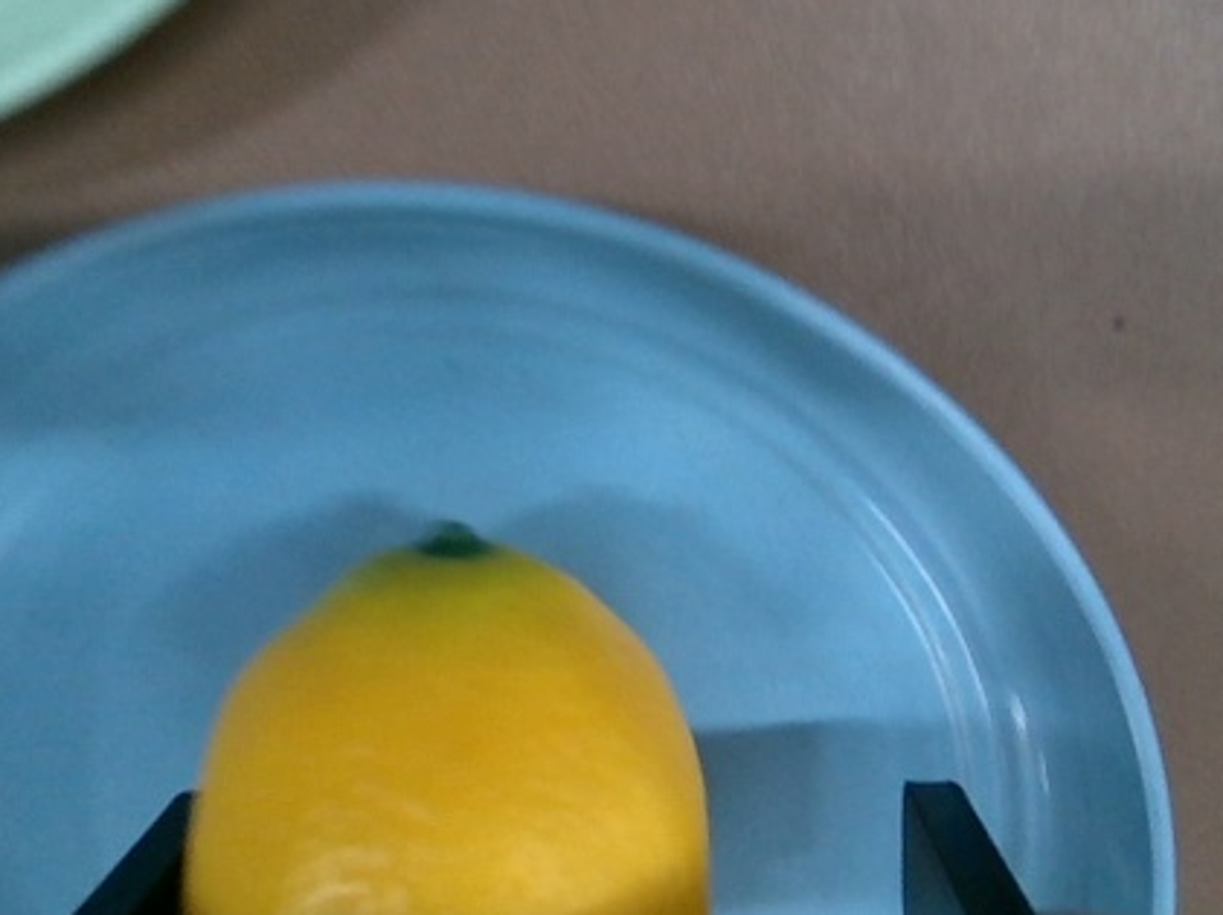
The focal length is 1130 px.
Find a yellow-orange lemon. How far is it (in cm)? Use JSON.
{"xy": [451, 829], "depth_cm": 11.1}
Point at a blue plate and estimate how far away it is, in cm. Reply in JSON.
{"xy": [727, 422], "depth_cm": 15.8}
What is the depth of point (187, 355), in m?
0.154
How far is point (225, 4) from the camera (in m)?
0.153
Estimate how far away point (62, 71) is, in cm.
13.3
